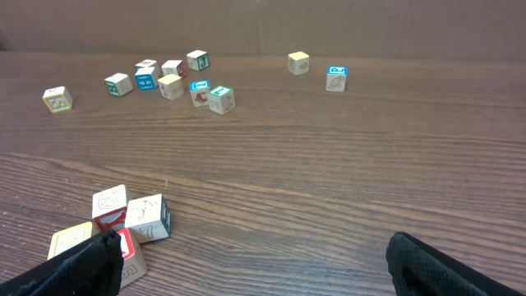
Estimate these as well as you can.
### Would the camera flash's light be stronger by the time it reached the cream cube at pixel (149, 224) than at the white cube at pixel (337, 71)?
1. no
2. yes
2

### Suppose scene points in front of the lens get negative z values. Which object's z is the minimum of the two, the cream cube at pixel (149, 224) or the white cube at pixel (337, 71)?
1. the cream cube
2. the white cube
2

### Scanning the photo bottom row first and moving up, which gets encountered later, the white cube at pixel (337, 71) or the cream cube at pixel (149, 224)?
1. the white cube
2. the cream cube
1

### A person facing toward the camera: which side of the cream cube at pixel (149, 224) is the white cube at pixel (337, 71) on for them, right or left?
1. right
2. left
2

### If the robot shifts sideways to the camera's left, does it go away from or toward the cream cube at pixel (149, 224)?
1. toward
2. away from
1

